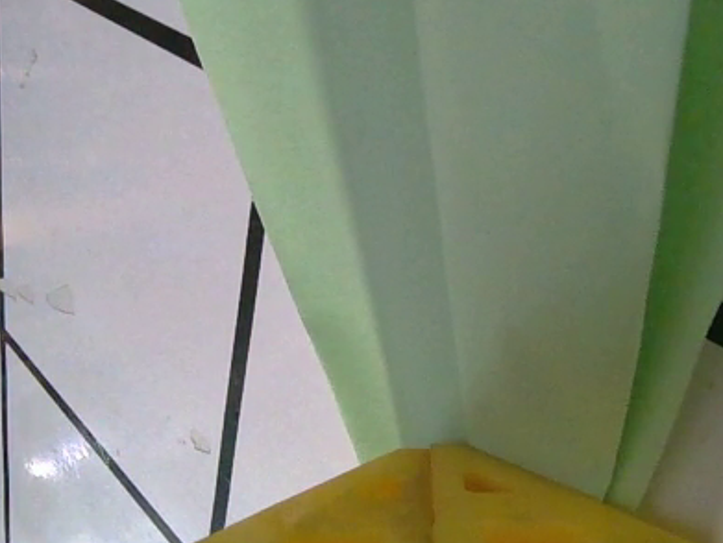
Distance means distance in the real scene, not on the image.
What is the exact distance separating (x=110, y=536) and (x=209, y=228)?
0.099m

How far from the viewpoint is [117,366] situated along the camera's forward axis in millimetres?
160

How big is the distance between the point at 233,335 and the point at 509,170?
0.219 ft

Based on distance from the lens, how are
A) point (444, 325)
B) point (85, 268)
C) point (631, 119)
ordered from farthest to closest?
point (85, 268), point (444, 325), point (631, 119)

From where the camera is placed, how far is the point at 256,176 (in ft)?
0.340

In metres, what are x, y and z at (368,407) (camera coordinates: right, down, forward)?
(0.001, 0.018, 0.098)

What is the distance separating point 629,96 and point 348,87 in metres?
0.035

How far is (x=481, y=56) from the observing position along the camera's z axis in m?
0.071

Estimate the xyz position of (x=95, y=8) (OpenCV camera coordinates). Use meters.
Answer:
(-0.049, -0.048, 0.134)

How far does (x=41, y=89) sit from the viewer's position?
15.8cm

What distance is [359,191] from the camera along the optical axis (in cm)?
8.9

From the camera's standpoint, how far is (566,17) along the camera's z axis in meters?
0.064

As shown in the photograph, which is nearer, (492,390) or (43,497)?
(492,390)

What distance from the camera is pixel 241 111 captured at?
10.3 centimetres

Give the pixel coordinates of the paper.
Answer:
[529, 102]

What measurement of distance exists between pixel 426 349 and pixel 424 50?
0.035 metres

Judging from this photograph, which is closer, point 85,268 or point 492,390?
point 492,390

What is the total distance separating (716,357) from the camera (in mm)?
66
